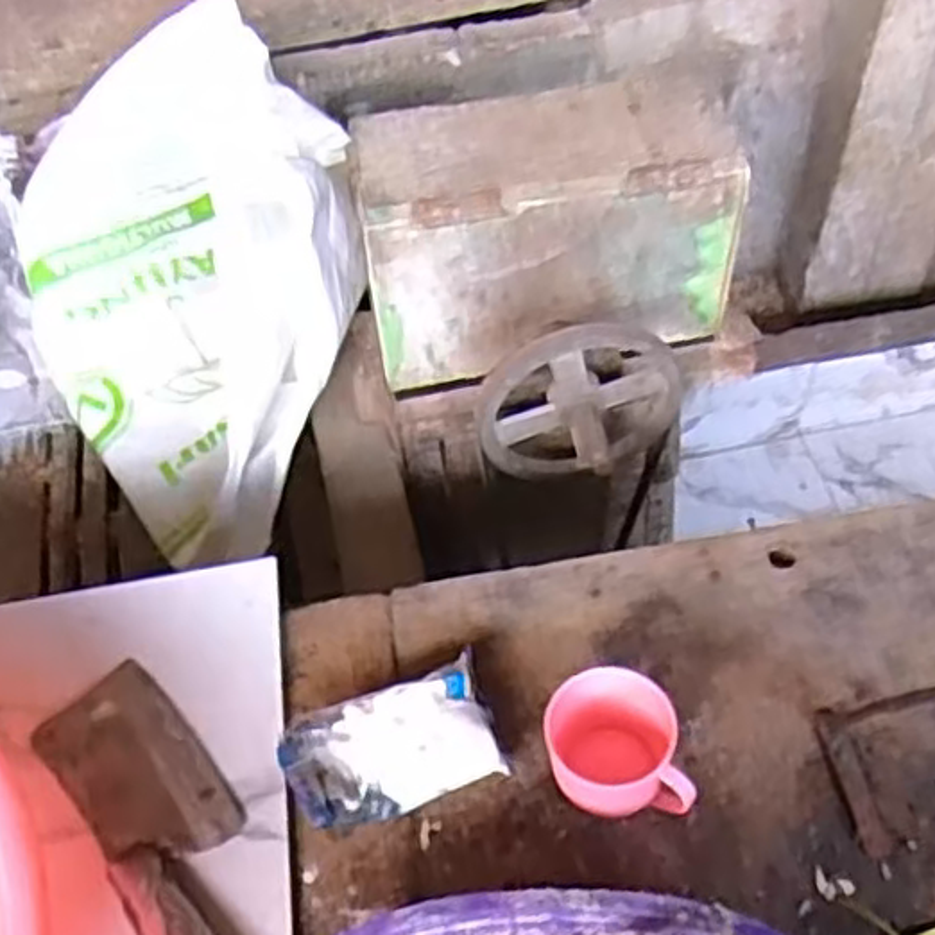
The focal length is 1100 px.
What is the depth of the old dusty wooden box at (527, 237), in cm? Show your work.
Edge pixels: (361, 232), (751, 172)
Actual size ≈ 38.7 cm
Size in the image = √((751 − 361)² + (232 − 172)²) = 395 px
Depth = focal length × actual size / size in the image = 1100 × 38.7 / 395 = 107.8 cm
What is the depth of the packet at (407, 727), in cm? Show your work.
Edge pixels: (289, 789), (487, 709)
Actual size ≈ 13.3 cm
Size in the image = √((487 − 289)² + (789 − 709)²) = 214 px
Depth = focal length × actual size / size in the image = 1100 × 13.3 / 214 = 68.4 cm
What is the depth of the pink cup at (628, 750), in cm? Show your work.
Edge pixels: (542, 735), (679, 735)
Actual size ≈ 8.3 cm
Size in the image = 679 − 542 = 137 px
Depth = focal length × actual size / size in the image = 1100 × 8.3 / 137 = 66.6 cm
